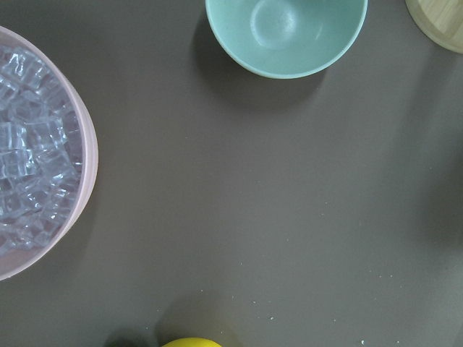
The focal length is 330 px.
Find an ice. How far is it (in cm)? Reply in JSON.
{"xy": [11, 133], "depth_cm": 27.3}
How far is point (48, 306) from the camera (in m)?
0.35
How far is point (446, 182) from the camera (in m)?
0.34
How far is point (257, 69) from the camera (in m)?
0.29
